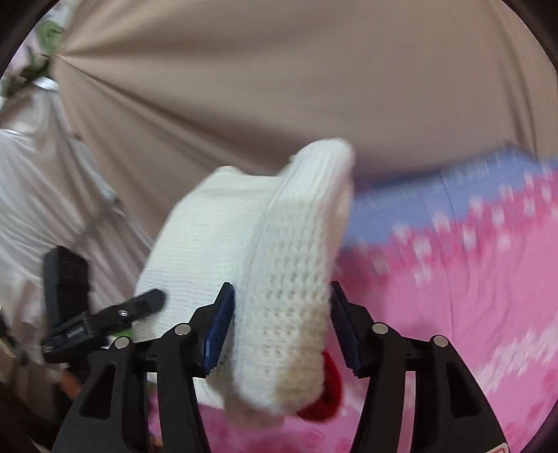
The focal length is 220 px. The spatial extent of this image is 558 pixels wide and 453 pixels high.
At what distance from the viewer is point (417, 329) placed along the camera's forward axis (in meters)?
0.258

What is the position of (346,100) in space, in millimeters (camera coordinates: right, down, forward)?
(140, -282, 375)

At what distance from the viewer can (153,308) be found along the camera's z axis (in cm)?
14.2

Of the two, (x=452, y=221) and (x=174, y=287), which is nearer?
(x=174, y=287)

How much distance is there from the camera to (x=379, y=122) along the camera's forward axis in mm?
389

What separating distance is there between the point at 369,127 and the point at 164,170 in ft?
2.171

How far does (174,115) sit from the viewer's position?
19.97 inches

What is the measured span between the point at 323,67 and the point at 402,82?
163mm

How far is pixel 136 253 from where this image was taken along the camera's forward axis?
30.24 inches

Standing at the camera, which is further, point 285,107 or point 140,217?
point 140,217

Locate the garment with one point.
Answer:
[279,279]

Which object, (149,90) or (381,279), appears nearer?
(381,279)

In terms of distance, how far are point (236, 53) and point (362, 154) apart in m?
0.387

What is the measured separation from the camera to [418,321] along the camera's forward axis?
0.874 feet

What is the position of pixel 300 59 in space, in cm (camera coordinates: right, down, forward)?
(4.2, -35.7, 33.2)

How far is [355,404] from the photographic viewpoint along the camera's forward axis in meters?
0.227

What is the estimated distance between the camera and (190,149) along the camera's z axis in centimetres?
60.6

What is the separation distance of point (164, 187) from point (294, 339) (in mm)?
802
